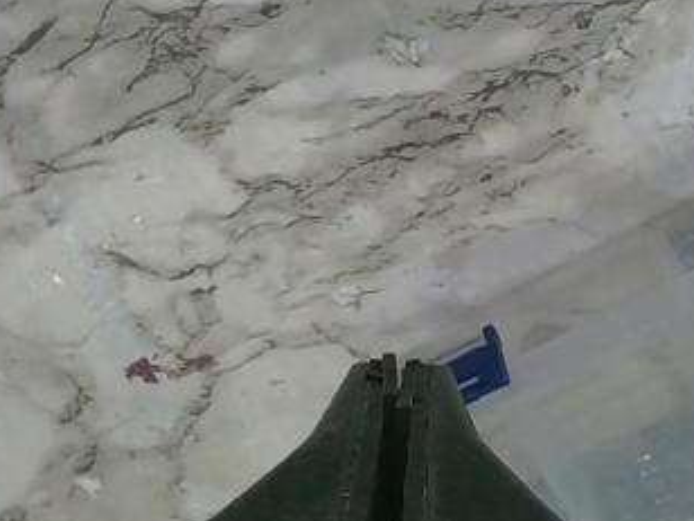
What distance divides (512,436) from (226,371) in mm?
86

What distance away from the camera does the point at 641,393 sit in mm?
251

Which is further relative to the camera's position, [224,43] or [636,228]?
[636,228]

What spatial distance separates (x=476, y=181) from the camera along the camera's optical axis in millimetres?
225

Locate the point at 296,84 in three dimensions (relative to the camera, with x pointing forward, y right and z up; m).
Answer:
(0.214, -0.012, 0.042)

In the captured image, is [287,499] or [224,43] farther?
[224,43]

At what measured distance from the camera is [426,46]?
209 millimetres

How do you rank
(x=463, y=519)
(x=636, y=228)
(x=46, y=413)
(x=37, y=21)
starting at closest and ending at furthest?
(x=463, y=519), (x=37, y=21), (x=636, y=228), (x=46, y=413)

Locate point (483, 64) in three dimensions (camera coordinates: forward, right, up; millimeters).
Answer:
(211, 33, 47)

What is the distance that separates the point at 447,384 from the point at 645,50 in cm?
12.0

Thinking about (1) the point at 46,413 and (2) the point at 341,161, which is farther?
(1) the point at 46,413

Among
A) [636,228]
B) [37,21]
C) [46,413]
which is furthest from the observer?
[46,413]

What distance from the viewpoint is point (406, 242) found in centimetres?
23.4

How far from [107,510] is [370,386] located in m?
0.178

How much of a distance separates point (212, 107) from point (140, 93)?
0.017 meters

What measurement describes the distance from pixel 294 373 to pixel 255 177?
0.198 ft

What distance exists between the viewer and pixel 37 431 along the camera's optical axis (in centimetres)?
26.4

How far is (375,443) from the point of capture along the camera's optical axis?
10.4 cm

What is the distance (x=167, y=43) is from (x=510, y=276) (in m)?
0.105

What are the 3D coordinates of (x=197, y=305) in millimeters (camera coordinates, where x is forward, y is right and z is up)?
(244, -40, -12)

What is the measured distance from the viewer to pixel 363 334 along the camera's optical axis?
0.812ft

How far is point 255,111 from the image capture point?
0.218 metres

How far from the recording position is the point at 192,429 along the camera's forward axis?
0.263 m
